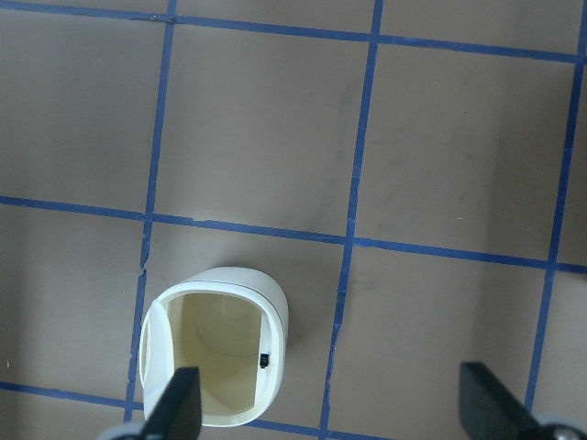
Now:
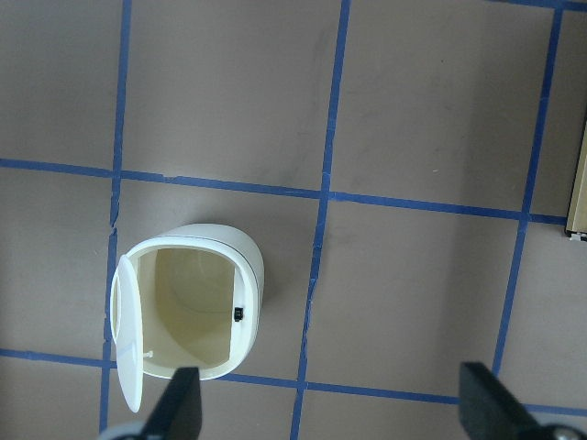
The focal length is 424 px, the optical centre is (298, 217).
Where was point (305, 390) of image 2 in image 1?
[327, 438]
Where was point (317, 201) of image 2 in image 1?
[342, 246]
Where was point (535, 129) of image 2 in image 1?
[559, 179]
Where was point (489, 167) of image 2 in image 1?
[514, 215]
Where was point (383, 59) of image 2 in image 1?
[407, 110]
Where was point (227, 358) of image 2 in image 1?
[252, 405]
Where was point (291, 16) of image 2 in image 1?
[319, 70]
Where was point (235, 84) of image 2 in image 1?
[264, 134]
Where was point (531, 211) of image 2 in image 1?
[558, 260]
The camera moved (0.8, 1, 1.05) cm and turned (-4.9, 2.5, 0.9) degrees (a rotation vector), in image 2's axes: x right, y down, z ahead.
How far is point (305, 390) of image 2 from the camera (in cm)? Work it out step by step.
Same point in image 1: (327, 438)
Lens distortion: small
Corrected for the turn = (327, 438) rotated by (4.9, -2.5, -0.9) degrees = (311, 393)
Parallax in x = 311 - 305 = 6 px, too small to triangulate
Estimated depth ≈ 53.0 cm
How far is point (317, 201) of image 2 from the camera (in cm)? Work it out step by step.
Same point in image 1: (342, 246)
Lens distortion: small
Corrected for the turn = (342, 246) rotated by (4.9, -2.5, -0.9) degrees = (323, 209)
Parallax in y = 209 - 201 = 8 px, too small to triangulate
Estimated depth ≈ 49.7 cm
